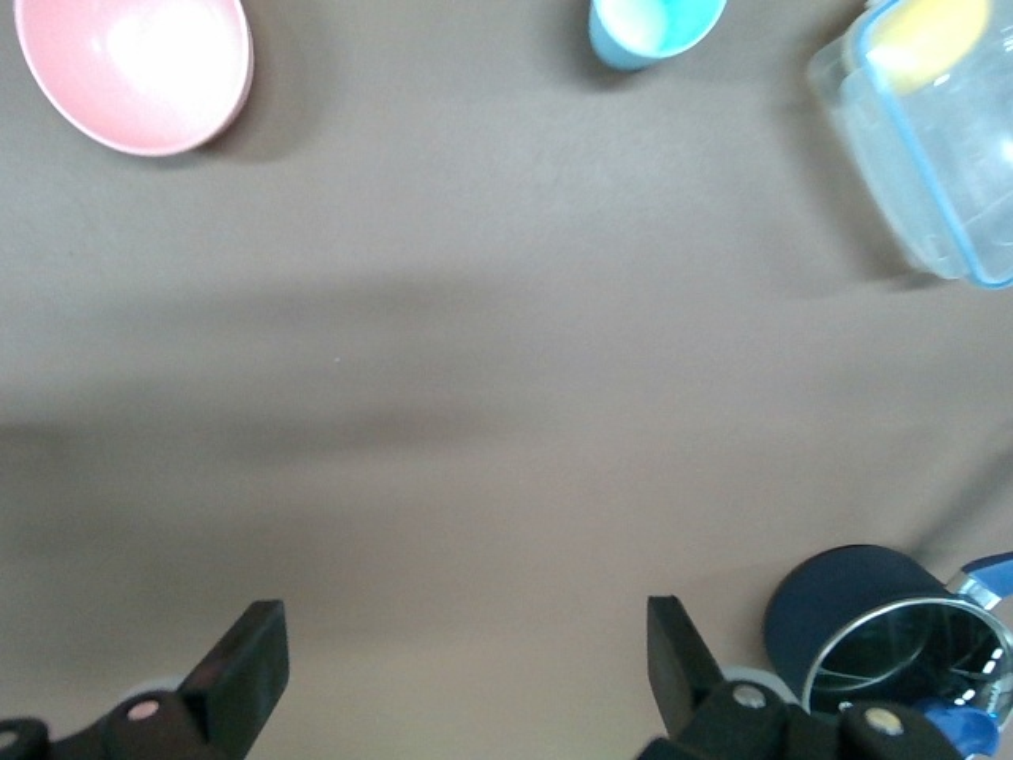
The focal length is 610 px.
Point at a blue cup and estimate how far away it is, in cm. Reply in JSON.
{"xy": [662, 32], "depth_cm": 40.5}
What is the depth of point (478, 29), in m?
0.420
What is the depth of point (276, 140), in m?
0.436
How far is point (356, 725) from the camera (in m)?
0.572
